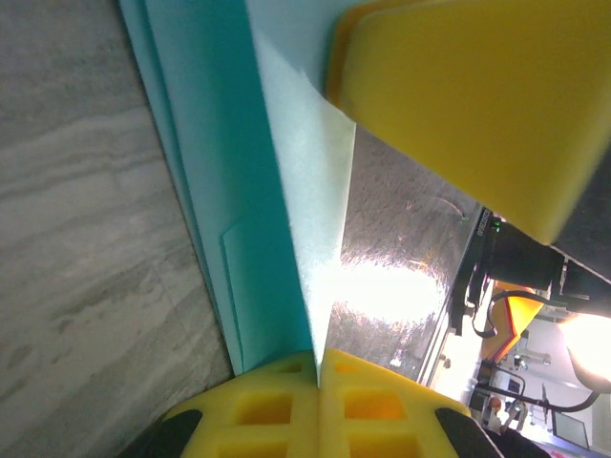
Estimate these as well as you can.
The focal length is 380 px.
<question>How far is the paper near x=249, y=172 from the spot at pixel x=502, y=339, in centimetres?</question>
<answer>82.7</answer>
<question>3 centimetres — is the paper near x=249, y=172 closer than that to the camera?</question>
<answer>no</answer>
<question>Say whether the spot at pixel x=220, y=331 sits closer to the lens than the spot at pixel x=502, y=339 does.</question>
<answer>yes</answer>
